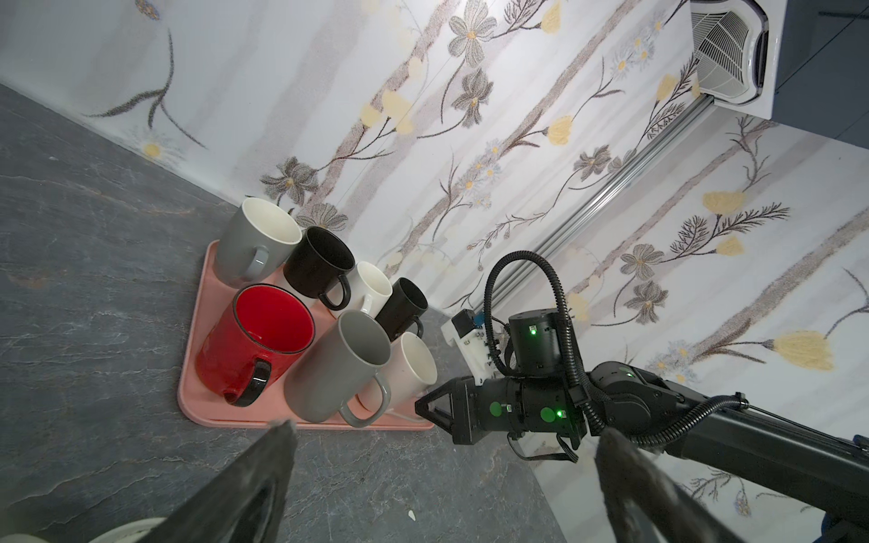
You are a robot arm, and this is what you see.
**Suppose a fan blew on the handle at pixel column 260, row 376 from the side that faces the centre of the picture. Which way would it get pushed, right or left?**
left

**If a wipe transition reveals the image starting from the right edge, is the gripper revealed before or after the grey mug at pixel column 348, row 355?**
before

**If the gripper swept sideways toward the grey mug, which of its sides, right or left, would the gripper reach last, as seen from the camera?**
left

